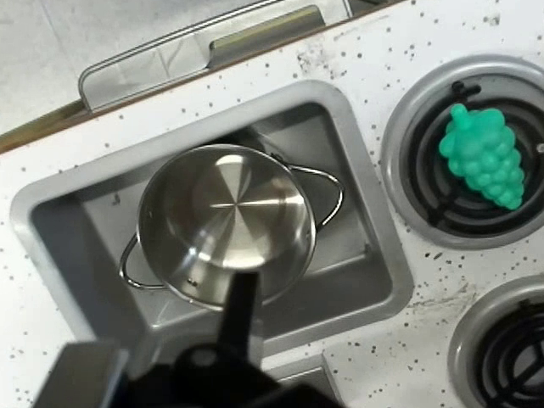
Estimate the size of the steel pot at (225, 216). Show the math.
Physical span: about 12.9 cm
Edges: (141, 201), (312, 256)
Span in the image = sqrt((312 - 141)^2 + (256 - 201)^2) = 180 px
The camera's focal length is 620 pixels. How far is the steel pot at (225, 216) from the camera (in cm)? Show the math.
Depth = focal length * physical span / span in the image = 620 * 12.9 / 180 = 44.4 cm
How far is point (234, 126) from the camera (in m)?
0.412
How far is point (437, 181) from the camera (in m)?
0.407
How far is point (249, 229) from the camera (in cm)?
46.5
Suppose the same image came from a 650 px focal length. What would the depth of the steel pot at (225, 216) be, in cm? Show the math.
Depth = focal length * physical span / span in the image = 650 * 12.9 / 180 = 46.6 cm
